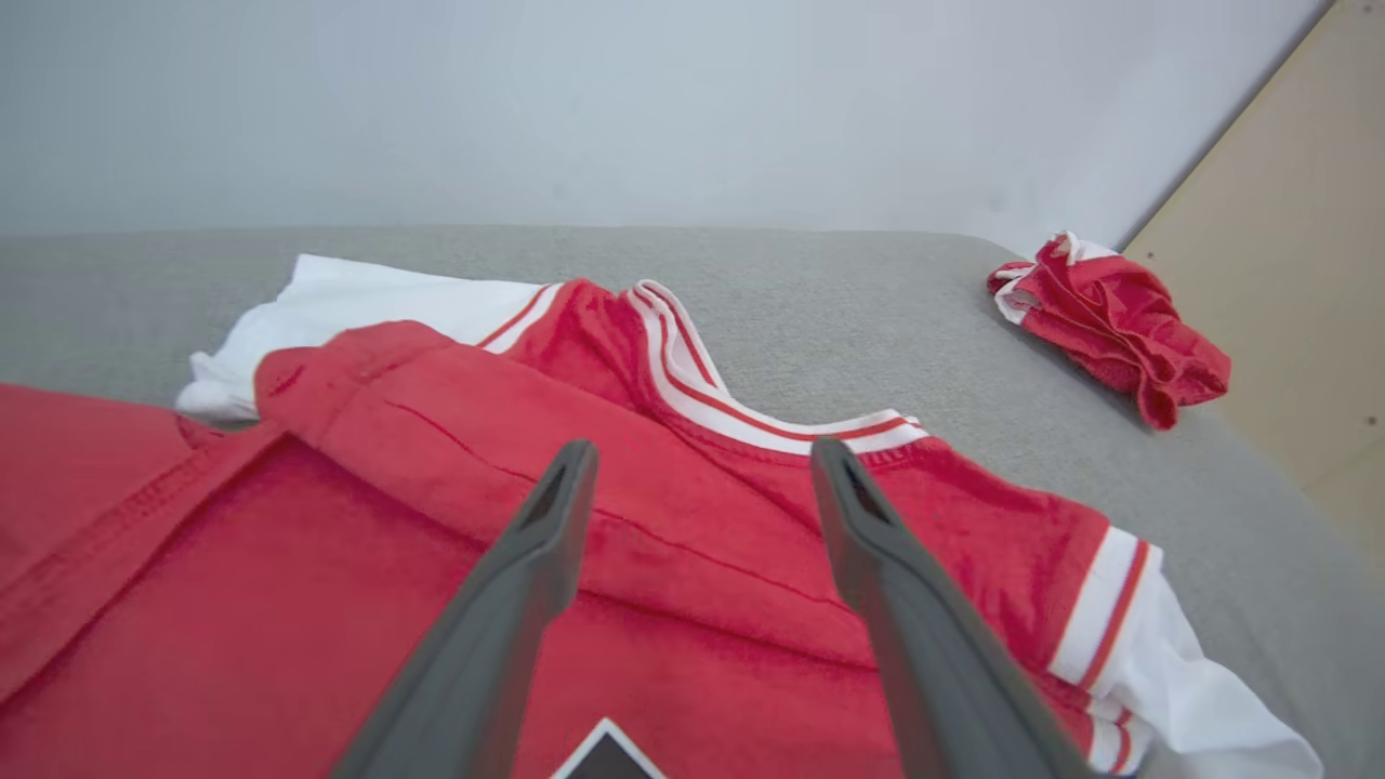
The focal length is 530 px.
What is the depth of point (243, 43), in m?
0.39
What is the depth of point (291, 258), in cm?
27.8
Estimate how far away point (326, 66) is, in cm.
41.8
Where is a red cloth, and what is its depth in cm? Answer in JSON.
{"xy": [1079, 295], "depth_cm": 36.9}
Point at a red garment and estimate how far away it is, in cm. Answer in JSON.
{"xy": [315, 526], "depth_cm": 16.2}
